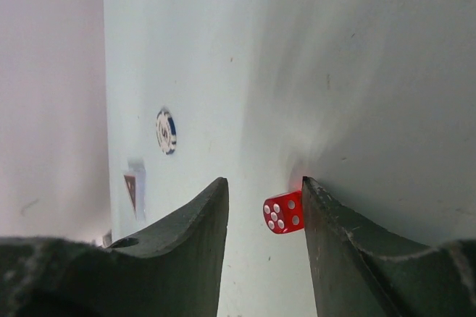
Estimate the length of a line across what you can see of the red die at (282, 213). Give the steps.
True size ≈ 1.8 cm
Endpoints: (281, 195), (285, 233)
Size in the image = √((285 - 281)² + (233 - 195)²) = 38 px
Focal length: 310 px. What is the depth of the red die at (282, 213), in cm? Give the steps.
Depth = focal length × true size / size in the image = 310 × 1.8 / 38 = 14.7 cm
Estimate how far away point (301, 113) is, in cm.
14.7
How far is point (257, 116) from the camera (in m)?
0.174
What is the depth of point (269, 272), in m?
0.188
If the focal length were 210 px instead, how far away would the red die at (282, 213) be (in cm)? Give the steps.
Depth = focal length × true size / size in the image = 210 × 1.8 / 38 = 9.9 cm
